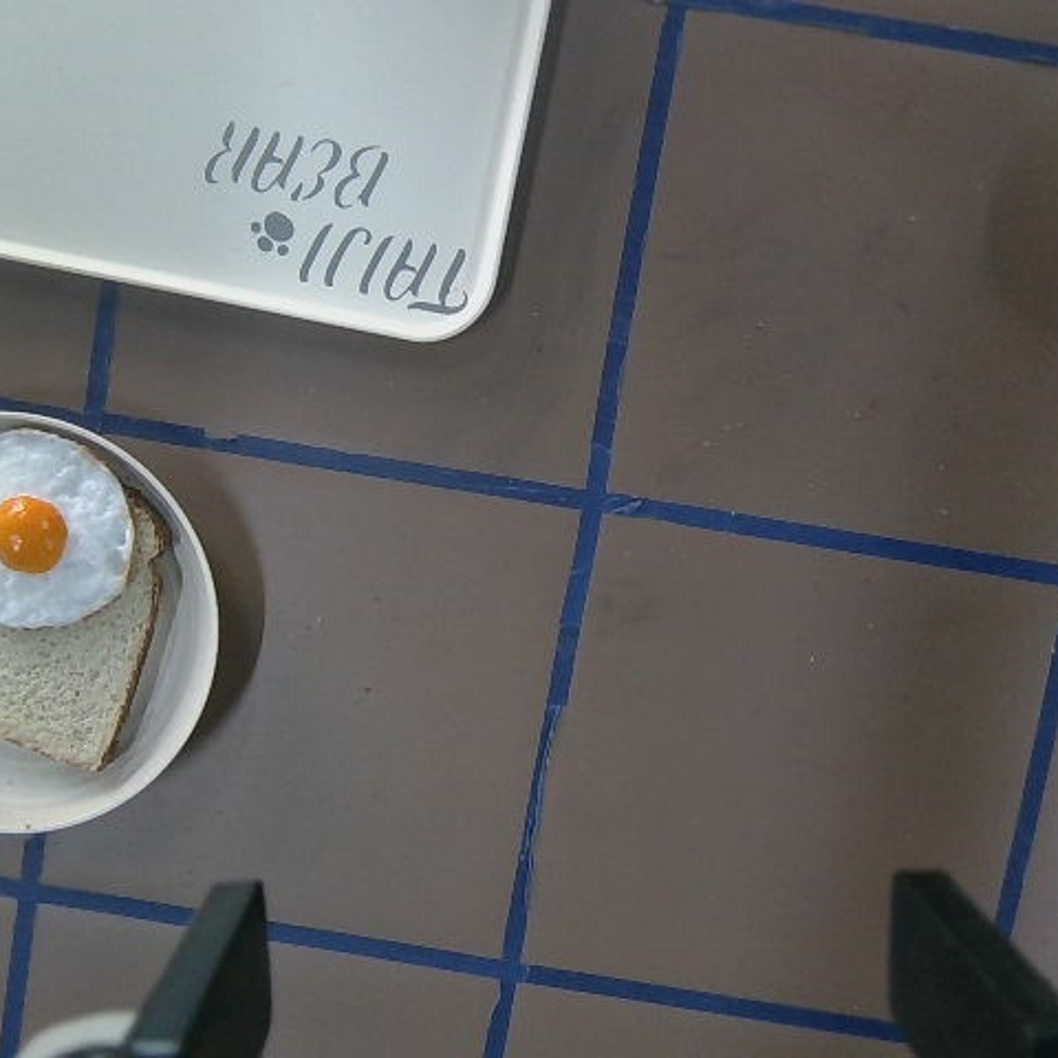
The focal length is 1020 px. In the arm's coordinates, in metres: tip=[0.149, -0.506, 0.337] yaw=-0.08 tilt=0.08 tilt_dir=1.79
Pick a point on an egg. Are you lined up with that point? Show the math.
Egg: pixel (34, 527)
Spot straight below the gripper: (540, 636)
Error right in the image ≈ -0.229 m
Error up in the image ≈ 0.057 m
Image right, in the arm's axes = (cos(yaw), sin(yaw)) = (cos(-0.08), sin(-0.08)) = (0.997, -0.080)
Image up, in the arm's axes = (-sin(yaw), cos(yaw)) = (0.080, 0.997)
Move = error right * image right + error up * image up = -0.229 * (0.997, -0.080) + 0.057 * (0.080, 0.997) = (-0.224, 0.075) m
New position = tip + move = (0.149, -0.506) + (-0.224, 0.075) = (-0.075, -0.431) m
Length of the move = sqrt((-0.224)^2 + 0.075^2) = 0.236 m
Lined up (within 0.02 m)? 0.236 >= 0.02, so no
